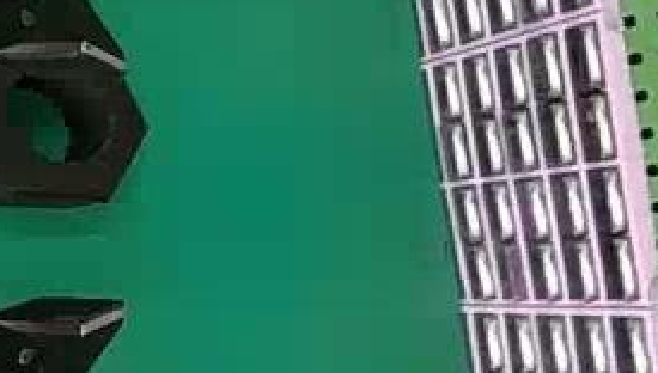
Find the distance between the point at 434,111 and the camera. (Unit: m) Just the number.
0.679

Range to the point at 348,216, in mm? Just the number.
512

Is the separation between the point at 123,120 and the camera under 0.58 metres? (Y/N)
Y

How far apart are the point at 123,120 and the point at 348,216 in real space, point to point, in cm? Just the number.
27.1

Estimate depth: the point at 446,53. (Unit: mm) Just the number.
657

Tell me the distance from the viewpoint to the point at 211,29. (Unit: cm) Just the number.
40.7

